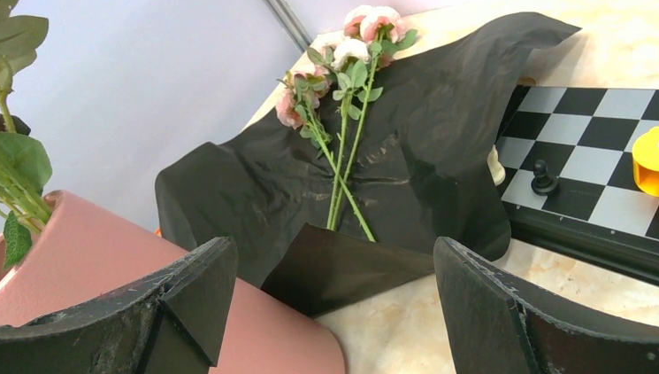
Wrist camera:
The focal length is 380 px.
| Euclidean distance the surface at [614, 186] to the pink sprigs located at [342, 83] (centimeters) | 44.6 |
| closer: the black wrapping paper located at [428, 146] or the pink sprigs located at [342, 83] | black wrapping paper |
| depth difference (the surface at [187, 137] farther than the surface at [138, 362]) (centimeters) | 74.8 |
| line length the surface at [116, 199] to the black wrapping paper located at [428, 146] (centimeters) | 62.4 |
